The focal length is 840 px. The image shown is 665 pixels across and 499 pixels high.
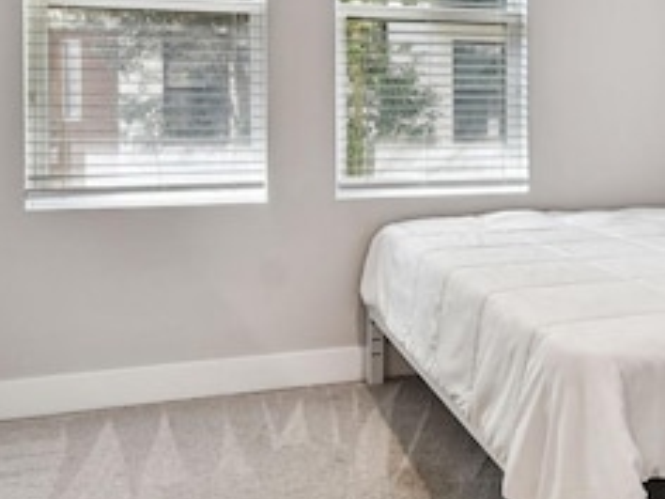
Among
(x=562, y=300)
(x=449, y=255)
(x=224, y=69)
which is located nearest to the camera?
(x=562, y=300)

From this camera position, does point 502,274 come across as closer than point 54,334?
Yes

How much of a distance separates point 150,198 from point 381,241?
85 centimetres

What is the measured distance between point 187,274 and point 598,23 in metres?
1.94

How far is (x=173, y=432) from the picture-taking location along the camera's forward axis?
2.99 m

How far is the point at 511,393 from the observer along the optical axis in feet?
5.66

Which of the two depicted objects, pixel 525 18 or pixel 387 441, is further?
pixel 525 18

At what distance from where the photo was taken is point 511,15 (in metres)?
3.33

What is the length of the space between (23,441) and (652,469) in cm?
216

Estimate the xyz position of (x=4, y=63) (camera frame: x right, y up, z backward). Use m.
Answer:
(-1.10, 0.66, -3.06)

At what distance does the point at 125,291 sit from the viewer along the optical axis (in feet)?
10.6

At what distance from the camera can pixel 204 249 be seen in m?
3.23

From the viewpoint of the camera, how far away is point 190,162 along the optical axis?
3.20 m

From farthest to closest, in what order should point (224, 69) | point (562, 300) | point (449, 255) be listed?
point (224, 69)
point (449, 255)
point (562, 300)

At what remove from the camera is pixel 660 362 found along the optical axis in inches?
58.6

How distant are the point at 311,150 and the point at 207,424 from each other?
1020 millimetres

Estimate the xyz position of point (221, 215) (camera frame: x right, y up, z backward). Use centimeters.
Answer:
(-39, 14, -323)

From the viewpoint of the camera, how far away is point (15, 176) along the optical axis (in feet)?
10.2

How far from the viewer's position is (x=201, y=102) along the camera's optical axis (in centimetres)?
317

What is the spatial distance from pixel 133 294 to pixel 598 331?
6.67 feet

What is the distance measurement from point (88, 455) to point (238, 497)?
61cm

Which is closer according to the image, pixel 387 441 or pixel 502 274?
pixel 502 274

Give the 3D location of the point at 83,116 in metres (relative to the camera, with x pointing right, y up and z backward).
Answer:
(-0.86, 0.49, -3.14)
